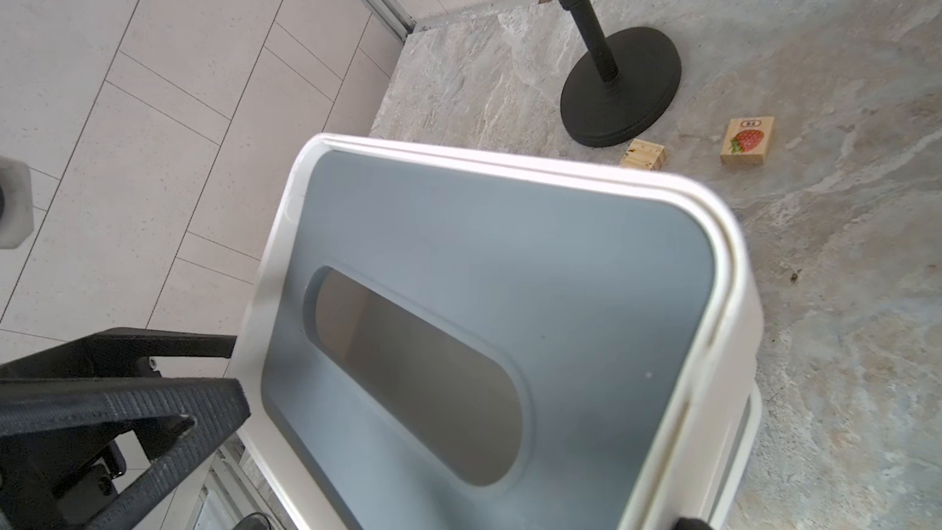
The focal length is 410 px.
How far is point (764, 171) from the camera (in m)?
0.32
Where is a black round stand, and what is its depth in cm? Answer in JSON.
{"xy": [608, 112], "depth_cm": 40.3}
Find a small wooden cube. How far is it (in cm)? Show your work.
Position in the image: (751, 132)
Endpoints: (745, 165), (748, 118)
Span in the image = √((748 − 745)² + (165 − 118)²) = 47 px
Real span ≈ 3.6 cm
Distance from the camera = focal length × real span / span in the image = 410 × 3.6 / 47 = 31.4 cm
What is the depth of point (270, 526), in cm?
55.2
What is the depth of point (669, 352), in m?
0.09
